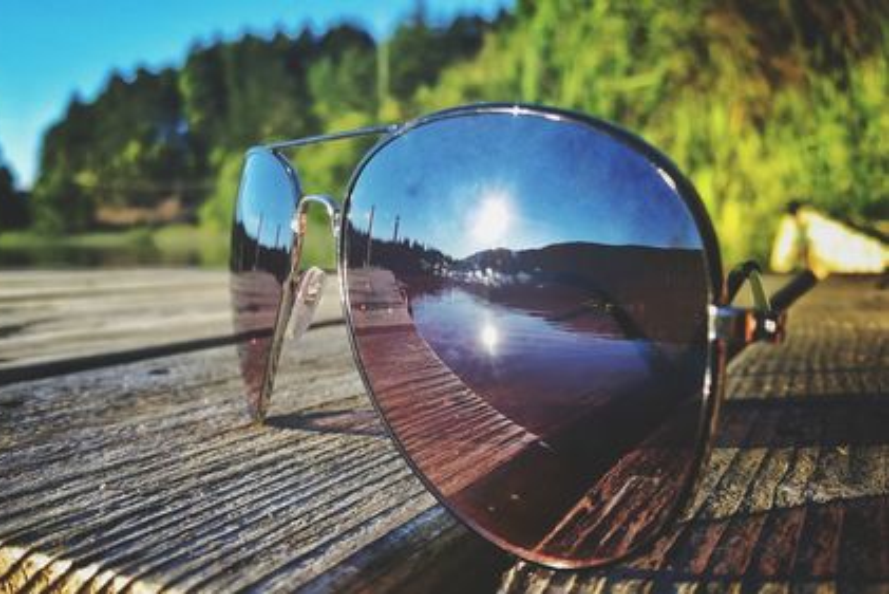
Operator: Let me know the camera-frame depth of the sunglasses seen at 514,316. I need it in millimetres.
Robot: Somewhere near 144 mm.
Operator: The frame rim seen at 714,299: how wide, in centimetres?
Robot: 5.7 cm wide.
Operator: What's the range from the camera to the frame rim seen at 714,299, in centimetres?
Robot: Its depth is about 11.4 cm.
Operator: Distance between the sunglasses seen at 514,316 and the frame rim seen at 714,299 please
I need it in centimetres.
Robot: They're about 3.6 cm apart.
